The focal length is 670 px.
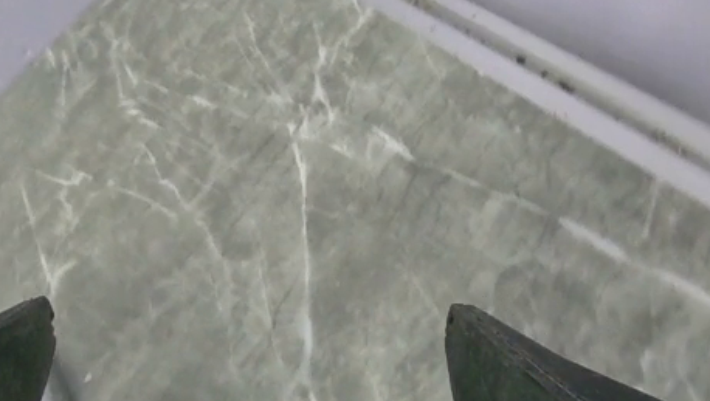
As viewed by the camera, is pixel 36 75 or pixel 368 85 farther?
pixel 36 75

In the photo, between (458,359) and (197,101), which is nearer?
(458,359)

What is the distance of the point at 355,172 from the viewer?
0.357 metres

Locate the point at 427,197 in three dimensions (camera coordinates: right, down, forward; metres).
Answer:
(0.034, -0.001, 0.337)

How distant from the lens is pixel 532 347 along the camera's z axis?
118 mm

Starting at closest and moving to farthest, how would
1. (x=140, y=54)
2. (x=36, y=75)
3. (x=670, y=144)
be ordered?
(x=670, y=144), (x=140, y=54), (x=36, y=75)

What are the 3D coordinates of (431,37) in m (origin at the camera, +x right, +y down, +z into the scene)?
(0.041, -0.089, 0.384)

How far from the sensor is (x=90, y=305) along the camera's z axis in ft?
1.228

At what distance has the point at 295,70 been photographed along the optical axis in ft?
1.336

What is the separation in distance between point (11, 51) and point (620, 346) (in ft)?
1.526

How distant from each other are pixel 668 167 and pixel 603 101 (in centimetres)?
5.0

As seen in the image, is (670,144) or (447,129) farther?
(447,129)

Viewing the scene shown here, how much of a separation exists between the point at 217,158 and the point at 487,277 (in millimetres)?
176

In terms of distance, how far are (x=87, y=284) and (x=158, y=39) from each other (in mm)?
185

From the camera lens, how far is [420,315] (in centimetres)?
30.8

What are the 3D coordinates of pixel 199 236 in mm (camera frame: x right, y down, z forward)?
(-89, 20, 372)

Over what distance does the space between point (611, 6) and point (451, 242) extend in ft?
0.446

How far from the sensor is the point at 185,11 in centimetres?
47.1

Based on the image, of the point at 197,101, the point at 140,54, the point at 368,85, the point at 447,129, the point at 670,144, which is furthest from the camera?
the point at 140,54

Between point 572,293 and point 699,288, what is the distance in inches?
1.80

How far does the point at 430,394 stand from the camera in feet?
0.952

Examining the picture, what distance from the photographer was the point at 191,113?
42.0 centimetres

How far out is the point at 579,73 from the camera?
1.169 ft
